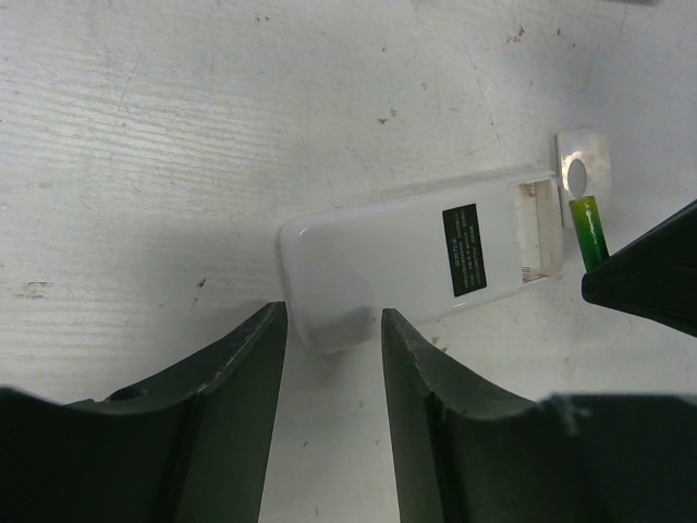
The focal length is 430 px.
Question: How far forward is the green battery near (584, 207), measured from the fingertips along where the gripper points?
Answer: 54 millimetres.

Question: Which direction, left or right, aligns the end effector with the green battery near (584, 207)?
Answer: Right.

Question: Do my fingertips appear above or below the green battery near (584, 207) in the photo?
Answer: Below.

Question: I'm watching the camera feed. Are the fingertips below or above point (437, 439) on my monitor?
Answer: Above.

